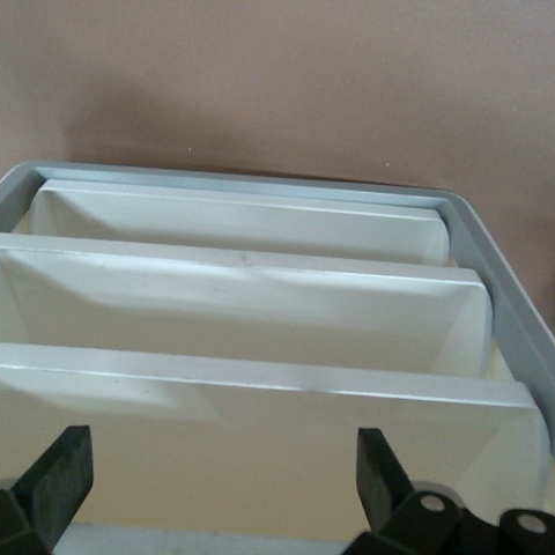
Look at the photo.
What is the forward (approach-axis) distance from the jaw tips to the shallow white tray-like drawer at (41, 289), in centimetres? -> Approx. 8.1 centimetres.
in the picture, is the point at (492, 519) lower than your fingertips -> Yes.
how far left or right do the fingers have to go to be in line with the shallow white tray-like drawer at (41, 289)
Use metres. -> Roughly 0.105 metres to the left.
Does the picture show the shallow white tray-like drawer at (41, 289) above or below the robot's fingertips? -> In the picture, the shallow white tray-like drawer at (41, 289) is above the robot's fingertips.
